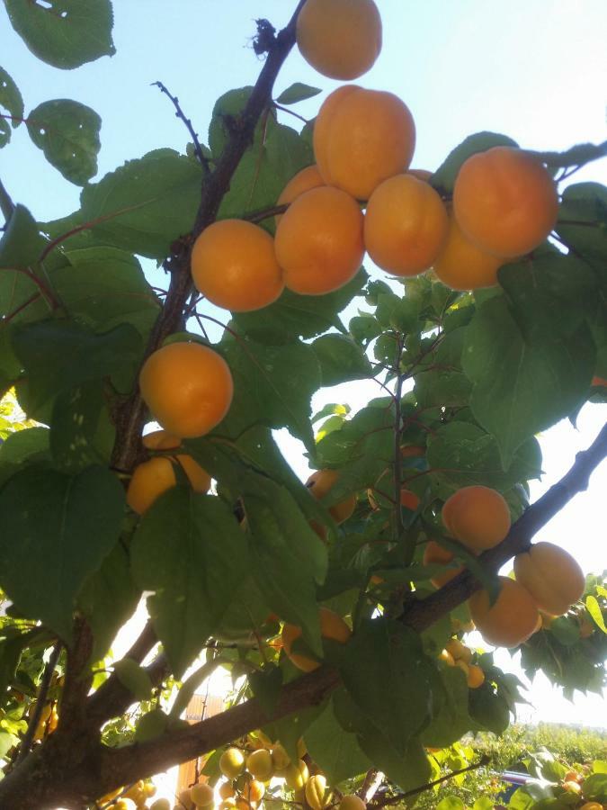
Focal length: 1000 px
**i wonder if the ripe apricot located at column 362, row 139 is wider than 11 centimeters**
No

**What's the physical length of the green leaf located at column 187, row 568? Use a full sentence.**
Based on the photo, the length of the green leaf located at column 187, row 568 is estimated at 8.5 centimeters.

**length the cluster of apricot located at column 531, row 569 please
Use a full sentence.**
The maximum extent of the cluster of apricot located at column 531, row 569 is roughly 10.2 centimeters.

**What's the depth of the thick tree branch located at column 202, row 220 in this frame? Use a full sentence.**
Along the camera's viewing axis, the thick tree branch located at column 202, row 220 is 49.6 centimeters out.

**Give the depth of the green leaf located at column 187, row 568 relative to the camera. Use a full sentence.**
The photo places the green leaf located at column 187, row 568 at a depth of 45.8 centimeters.

